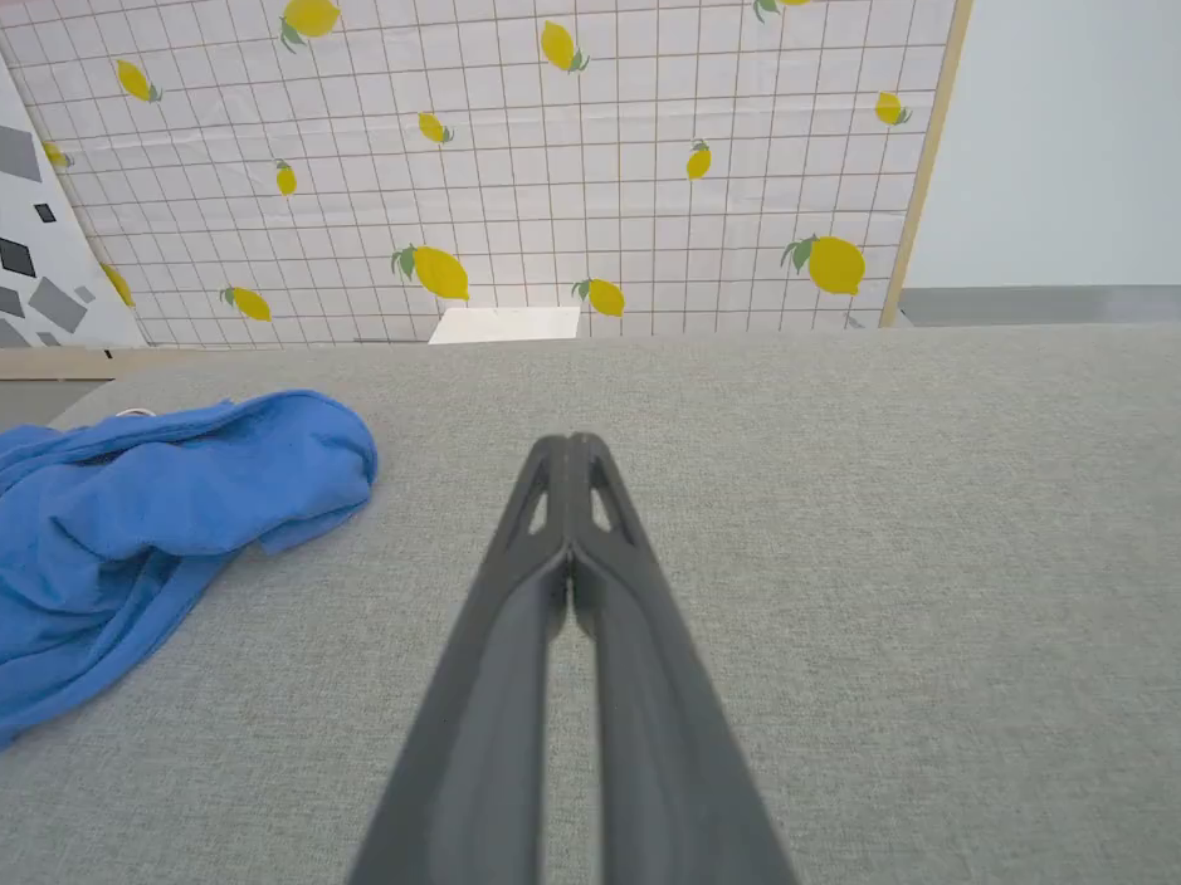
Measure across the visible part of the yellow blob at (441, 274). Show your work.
Actual size ≈ 11.4 cm
Edge pixels: (402, 250), (467, 290)
Size in the image = √((467 − 402)² + (290 − 250)²) = 76 px
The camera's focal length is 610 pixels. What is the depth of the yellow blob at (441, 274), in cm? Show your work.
Depth = focal length × actual size / size in the image = 610 × 11.4 / 76 = 91.5 cm
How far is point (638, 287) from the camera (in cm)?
92.2
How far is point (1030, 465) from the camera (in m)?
0.29
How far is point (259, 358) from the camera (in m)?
0.47
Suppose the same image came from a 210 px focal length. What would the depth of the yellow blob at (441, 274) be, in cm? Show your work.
Depth = focal length × actual size / size in the image = 210 × 11.4 / 76 = 31.5 cm
